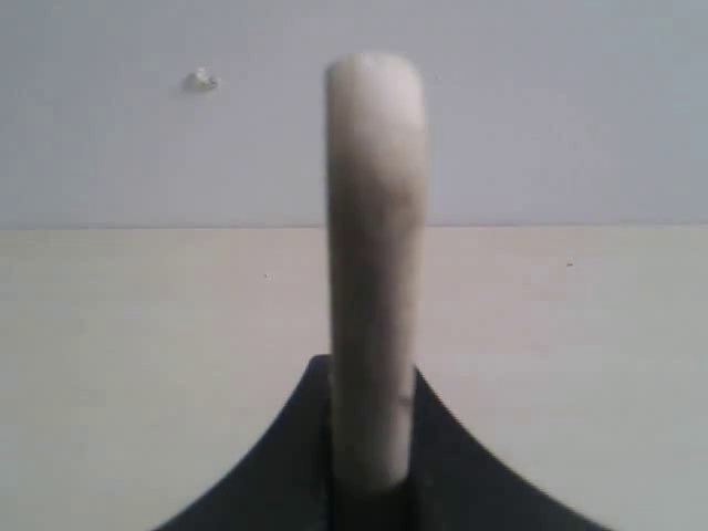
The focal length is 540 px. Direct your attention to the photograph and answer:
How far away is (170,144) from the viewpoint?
433 mm

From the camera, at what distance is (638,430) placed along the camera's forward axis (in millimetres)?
275

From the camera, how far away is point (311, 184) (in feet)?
1.471

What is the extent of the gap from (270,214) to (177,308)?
0.126 metres

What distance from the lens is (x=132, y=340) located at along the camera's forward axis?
1.118 ft

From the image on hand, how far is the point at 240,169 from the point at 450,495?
39.9 centimetres

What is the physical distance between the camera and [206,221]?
0.469 meters

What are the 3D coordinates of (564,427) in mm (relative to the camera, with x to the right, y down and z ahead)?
(107, 93, 277)

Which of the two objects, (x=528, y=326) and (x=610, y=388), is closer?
(x=610, y=388)

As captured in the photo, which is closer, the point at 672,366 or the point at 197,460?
the point at 197,460

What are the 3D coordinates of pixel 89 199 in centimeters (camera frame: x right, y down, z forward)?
(-22.0, -3.7, 46.0)

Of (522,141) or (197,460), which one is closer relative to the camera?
(197,460)

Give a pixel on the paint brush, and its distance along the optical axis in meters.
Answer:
(375,221), 0.061 meters

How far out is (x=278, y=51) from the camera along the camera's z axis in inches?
15.54

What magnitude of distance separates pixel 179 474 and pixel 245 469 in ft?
0.680

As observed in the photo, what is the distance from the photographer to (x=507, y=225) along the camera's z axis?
0.464 m

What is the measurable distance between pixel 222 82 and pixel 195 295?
0.522ft

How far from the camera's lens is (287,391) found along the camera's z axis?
30.2cm
